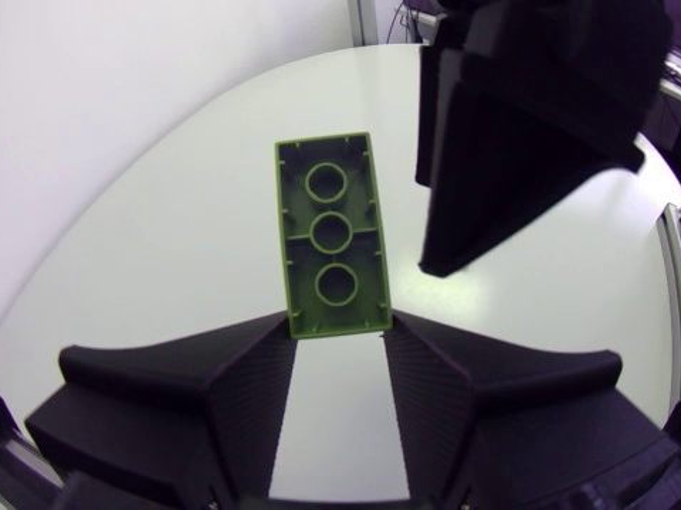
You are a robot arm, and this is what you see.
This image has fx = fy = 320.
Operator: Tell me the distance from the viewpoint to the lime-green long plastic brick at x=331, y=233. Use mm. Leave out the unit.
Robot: 99
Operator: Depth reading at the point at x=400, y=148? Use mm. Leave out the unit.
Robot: 421
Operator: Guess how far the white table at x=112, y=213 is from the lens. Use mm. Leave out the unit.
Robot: 433
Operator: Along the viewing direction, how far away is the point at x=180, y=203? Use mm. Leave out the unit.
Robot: 415
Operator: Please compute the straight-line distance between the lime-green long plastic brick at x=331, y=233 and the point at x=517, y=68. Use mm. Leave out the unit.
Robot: 70
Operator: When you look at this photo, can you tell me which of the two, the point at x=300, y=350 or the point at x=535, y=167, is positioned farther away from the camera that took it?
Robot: point at x=300, y=350
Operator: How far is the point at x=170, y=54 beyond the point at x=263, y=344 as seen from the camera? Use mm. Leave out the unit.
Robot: 433
